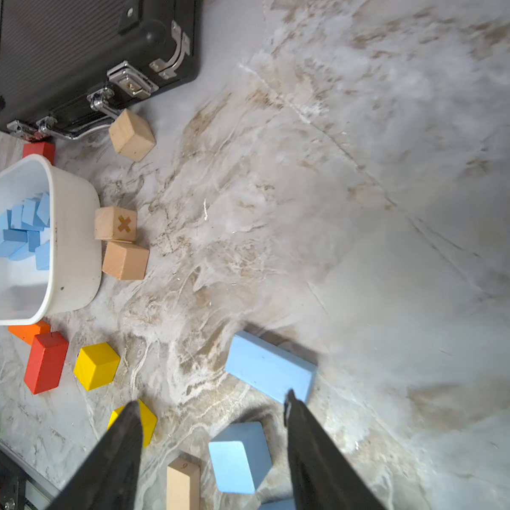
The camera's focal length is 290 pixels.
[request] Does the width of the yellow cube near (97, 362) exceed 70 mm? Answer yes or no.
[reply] no
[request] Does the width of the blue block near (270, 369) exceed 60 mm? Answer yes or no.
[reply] no
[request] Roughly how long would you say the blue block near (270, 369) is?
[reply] 60 mm
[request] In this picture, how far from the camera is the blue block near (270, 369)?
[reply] 197 mm
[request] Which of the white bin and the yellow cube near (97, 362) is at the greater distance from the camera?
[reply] the white bin
